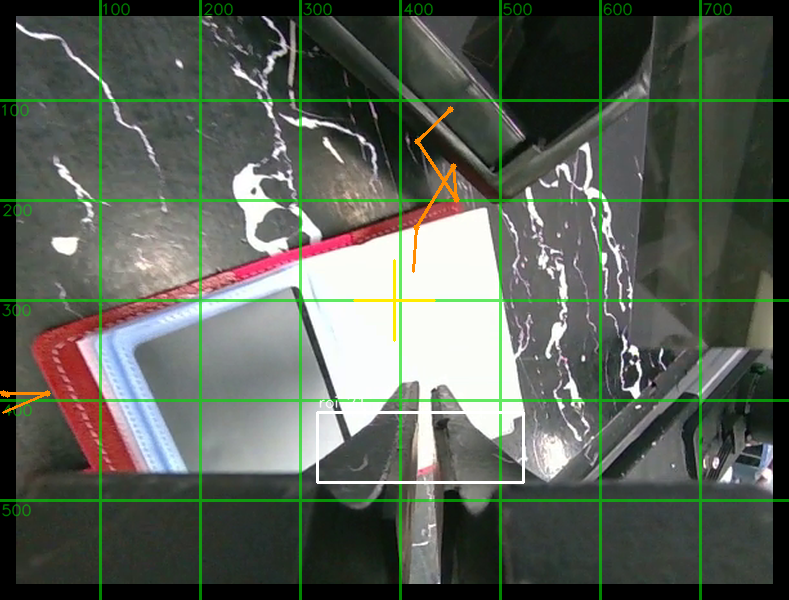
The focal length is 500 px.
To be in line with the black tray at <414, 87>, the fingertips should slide 0.4 cm to the left.
